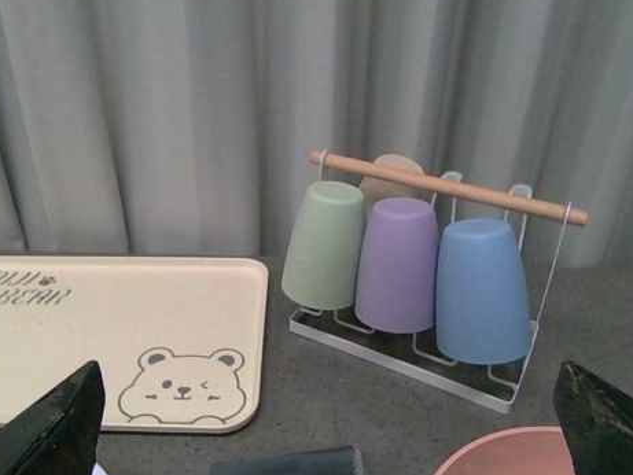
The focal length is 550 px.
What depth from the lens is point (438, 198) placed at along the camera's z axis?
0.531 metres

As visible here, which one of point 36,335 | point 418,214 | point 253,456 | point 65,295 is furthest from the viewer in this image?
point 65,295

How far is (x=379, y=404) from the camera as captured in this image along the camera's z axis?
19.48 inches

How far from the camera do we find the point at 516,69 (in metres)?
0.628

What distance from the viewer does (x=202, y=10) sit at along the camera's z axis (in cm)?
56.4

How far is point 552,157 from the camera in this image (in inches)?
28.13

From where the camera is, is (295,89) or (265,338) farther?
(295,89)

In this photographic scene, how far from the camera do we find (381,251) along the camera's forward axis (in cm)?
47.8

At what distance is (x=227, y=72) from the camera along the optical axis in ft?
1.994

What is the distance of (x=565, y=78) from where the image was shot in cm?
66.7

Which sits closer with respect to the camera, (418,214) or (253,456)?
(253,456)

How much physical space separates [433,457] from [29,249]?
58.2 centimetres

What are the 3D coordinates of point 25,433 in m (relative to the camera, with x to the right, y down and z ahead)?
(-0.042, 0.028, 0.074)

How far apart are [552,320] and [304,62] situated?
39.9 cm

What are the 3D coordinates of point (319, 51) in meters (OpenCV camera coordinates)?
(0.002, -0.205, 0.608)

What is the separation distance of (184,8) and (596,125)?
1.611ft

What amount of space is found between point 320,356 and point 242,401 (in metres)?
0.098

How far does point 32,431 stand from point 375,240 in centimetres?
41.7

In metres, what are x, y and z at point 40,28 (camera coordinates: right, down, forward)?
(-0.289, -0.220, 0.554)

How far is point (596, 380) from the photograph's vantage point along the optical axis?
9.5 centimetres

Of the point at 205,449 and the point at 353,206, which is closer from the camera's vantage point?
the point at 205,449

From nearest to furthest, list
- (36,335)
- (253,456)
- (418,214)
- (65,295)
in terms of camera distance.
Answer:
(253,456)
(418,214)
(36,335)
(65,295)

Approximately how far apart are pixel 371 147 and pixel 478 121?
131mm
